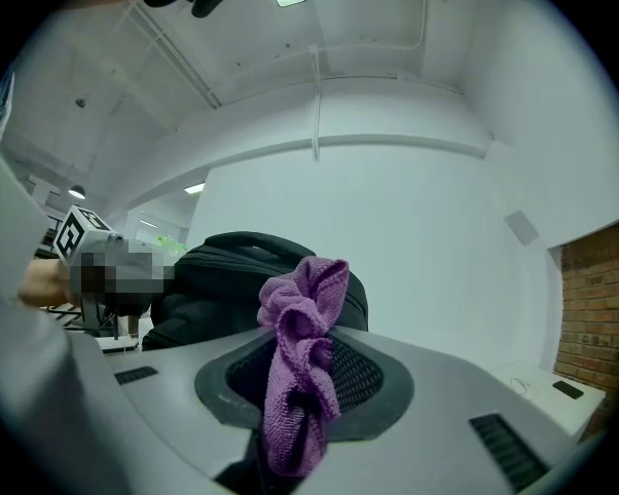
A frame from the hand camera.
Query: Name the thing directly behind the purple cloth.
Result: A black bag that looks like a backpack is behind the purple cloth.
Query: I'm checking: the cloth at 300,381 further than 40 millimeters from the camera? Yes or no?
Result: Yes.
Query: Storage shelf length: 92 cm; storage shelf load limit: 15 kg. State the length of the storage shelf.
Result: The storage shelf is 92 cm long.
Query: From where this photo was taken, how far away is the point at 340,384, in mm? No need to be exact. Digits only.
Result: 77
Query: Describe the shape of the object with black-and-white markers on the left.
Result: It is shaped like a cube.
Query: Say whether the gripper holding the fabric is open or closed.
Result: The gripper appears closed on the fabric.
